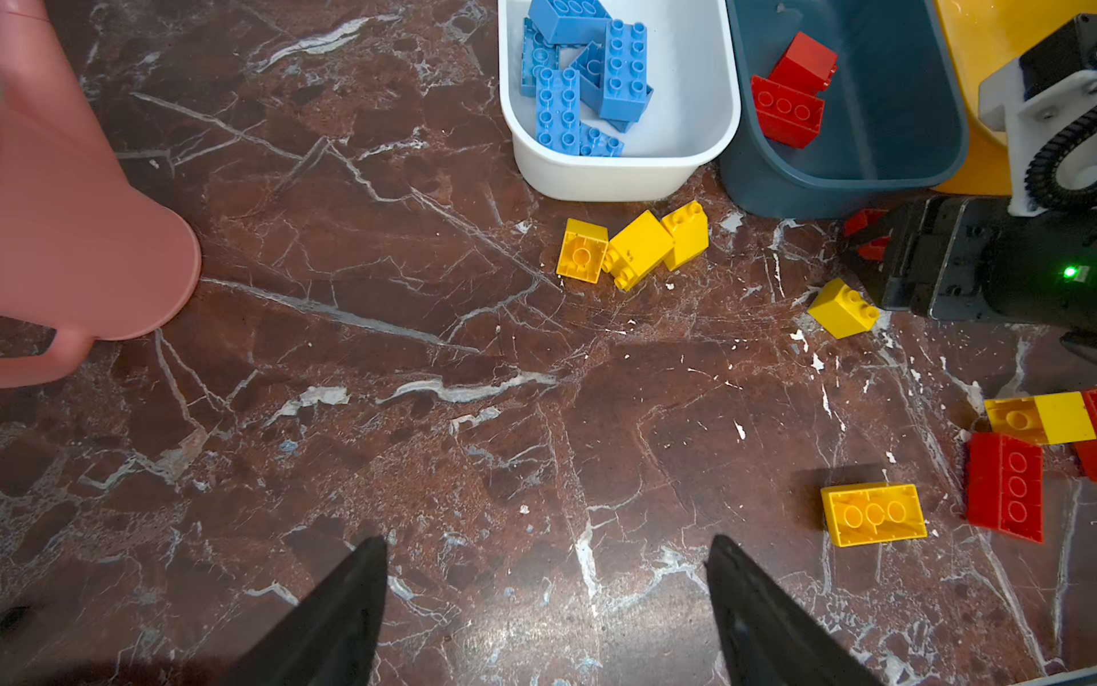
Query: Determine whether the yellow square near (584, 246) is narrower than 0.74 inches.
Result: No
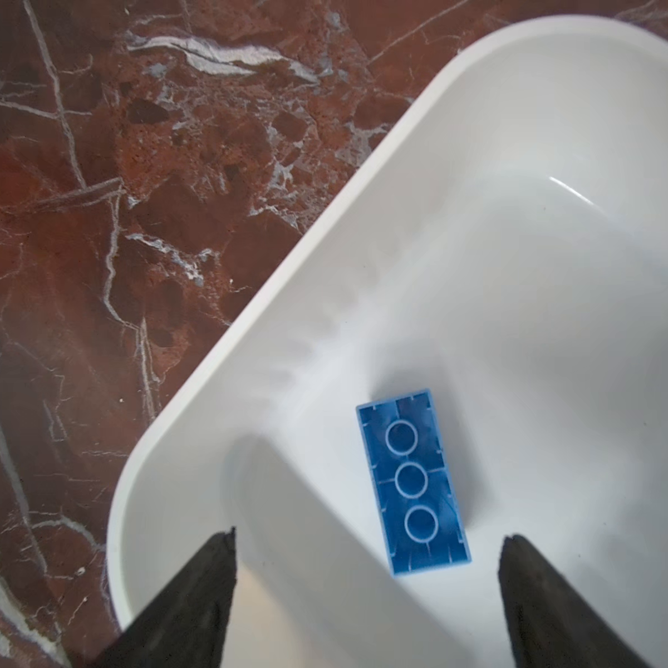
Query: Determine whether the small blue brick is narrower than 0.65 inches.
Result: No
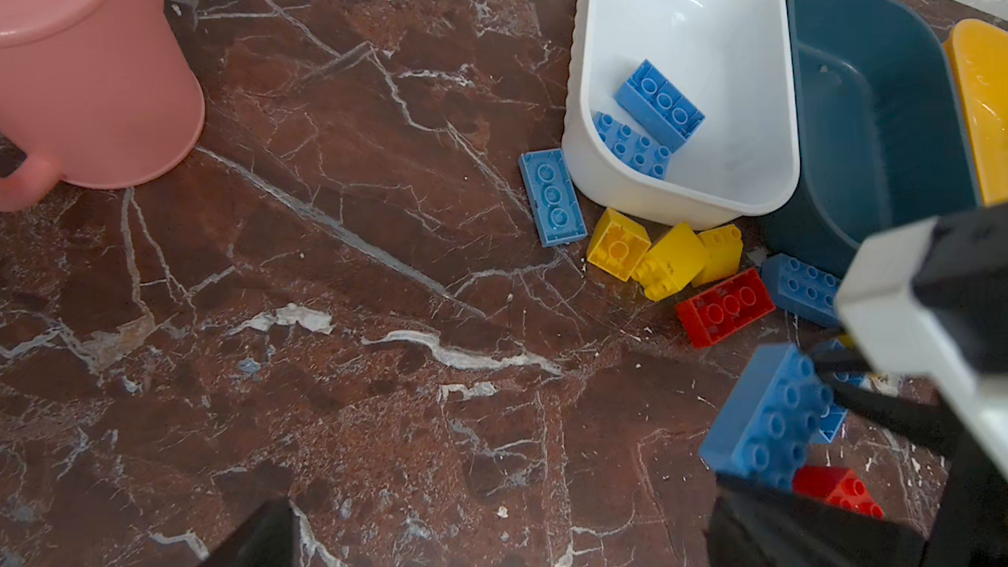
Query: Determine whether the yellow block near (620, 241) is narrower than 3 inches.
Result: Yes
